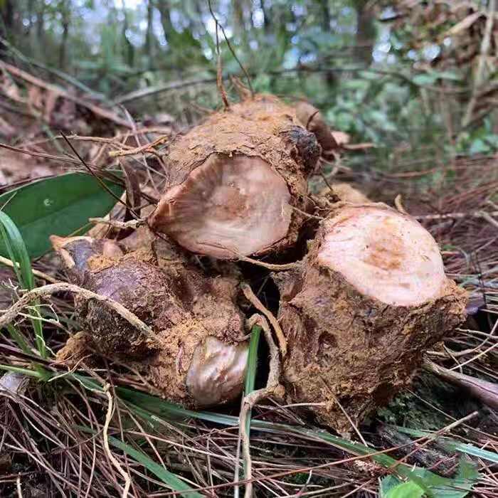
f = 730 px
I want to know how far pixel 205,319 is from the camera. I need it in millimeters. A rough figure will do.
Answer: ~332 mm
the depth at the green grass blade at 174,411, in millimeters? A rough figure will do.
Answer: ~325 mm
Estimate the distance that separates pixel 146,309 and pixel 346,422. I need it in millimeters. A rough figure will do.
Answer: ~99 mm
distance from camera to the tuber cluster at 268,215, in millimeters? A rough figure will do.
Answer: ~327 mm
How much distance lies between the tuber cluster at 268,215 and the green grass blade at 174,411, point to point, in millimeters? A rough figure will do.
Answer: ~97 mm
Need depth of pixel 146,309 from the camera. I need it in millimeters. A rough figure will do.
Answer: ~321 mm
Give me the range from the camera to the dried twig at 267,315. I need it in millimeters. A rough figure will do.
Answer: ~331 mm
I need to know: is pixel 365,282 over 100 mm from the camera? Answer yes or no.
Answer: Yes
